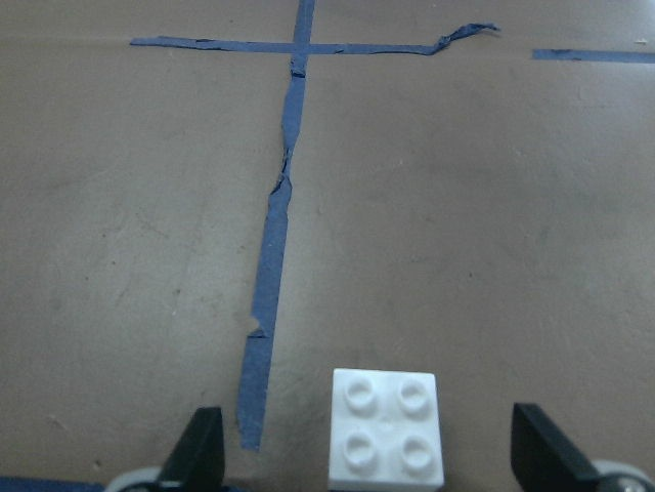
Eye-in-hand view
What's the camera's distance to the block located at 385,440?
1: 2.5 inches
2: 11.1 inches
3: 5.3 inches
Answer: 3
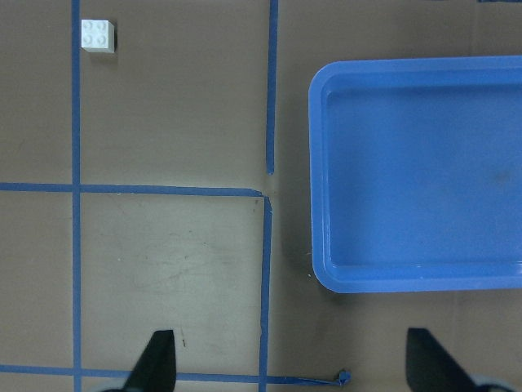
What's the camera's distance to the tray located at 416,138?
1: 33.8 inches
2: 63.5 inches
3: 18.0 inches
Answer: 3
